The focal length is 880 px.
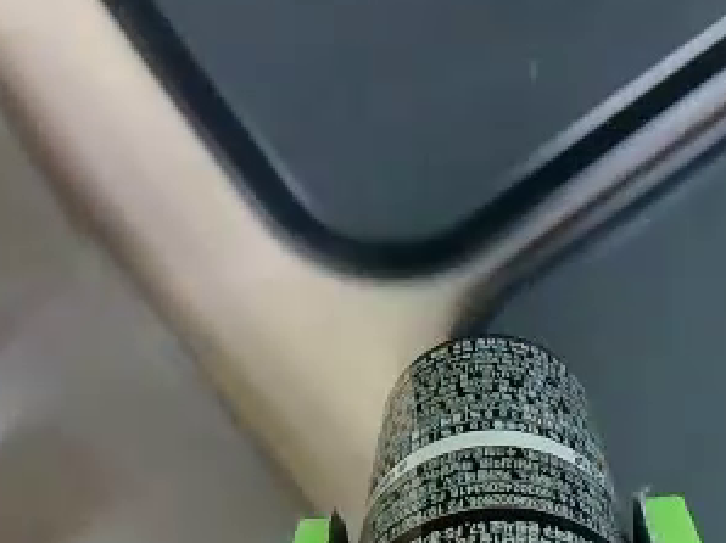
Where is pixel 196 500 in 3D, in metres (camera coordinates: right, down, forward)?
(-0.070, 0.093, 0.348)

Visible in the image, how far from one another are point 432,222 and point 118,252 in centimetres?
12.0

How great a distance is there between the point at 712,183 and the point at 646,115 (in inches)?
1.40

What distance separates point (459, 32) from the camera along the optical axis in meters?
0.30

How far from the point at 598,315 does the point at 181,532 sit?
0.19 metres

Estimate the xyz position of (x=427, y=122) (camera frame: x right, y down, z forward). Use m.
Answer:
(0.022, -0.053, 0.308)

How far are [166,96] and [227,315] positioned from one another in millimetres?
85

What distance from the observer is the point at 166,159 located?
0.32 metres

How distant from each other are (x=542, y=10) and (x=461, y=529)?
22.4cm

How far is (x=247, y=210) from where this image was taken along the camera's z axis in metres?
0.32

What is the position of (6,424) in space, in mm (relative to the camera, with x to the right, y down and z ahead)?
(-152, 63, 349)

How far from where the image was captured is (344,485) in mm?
344

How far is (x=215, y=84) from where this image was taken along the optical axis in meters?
0.31

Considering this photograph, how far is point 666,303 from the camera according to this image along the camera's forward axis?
12.38 inches

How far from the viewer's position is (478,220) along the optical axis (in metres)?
0.31

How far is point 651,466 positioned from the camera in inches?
12.97

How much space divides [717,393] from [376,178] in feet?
0.51

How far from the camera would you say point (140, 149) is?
1.053ft
